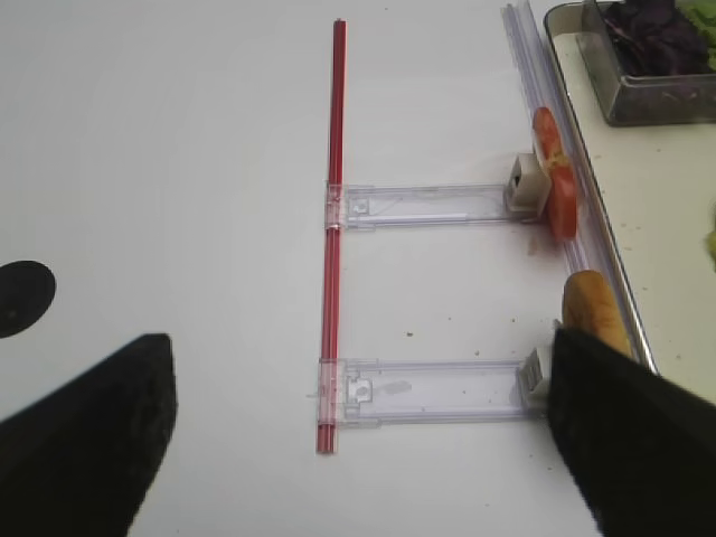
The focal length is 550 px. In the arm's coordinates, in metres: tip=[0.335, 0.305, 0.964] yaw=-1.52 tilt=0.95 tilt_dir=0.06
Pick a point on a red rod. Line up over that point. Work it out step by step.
Red rod: at (331, 263)
Going straight down, the gripper lands at: (365, 508)
Gap right in the image: about -0.020 m
Gap up in the image: about 0.153 m
Image right, in the arm's axes = (cos(yaw), sin(yaw)) = (cos(-1.52), sin(-1.52)) = (0.051, -0.999)
Image up, in the arm's axes = (-sin(yaw), cos(yaw)) = (0.999, 0.051)
Move = gap right * image right + gap up * image up = -0.020 * (0.051, -0.999) + 0.153 * (0.999, 0.051) = (0.152, 0.028) m
Goal = tip + move = (0.335, 0.305) + (0.152, 0.028) = (0.487, 0.333) m
Distance to move = sqrt(0.152^2 + 0.028^2) = 0.155 m
Lined up before moving (within 0.02 m)? 0.155 >= 0.02, so no
